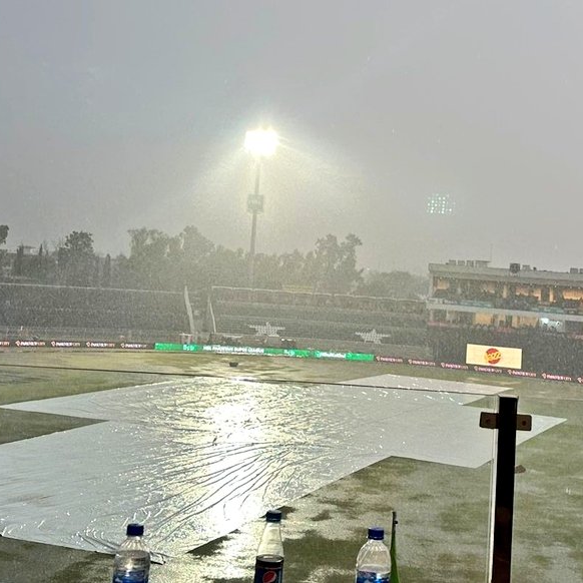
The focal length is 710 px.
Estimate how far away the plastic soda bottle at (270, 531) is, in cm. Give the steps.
Edge pixels: (270, 509), (270, 556)
Real size: about 21.6 cm
Apparent size = 556 - 509 = 47 px
Depth = focal length * real size / apparent size = 710 * 21.6 / 47 = 326.3 cm
